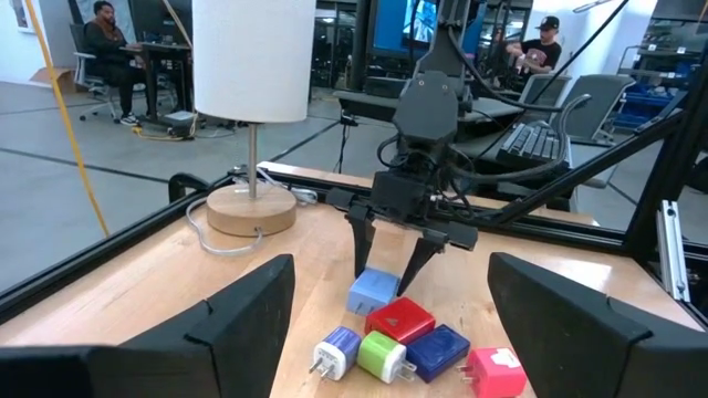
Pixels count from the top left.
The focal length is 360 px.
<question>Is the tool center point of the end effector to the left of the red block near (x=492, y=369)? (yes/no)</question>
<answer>Yes.</answer>
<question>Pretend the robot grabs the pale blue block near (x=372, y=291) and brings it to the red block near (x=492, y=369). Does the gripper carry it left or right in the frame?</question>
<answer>Right.</answer>
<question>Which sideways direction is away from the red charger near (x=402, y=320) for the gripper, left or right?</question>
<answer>Left.</answer>
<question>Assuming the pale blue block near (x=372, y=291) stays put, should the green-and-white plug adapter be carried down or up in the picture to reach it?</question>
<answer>Up.</answer>
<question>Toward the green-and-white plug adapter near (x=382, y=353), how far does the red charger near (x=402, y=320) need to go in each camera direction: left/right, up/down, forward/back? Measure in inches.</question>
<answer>0.9 inches to the left; 0.6 inches down; 1.6 inches back.</answer>
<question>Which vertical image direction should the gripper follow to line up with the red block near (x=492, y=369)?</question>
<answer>Down.</answer>
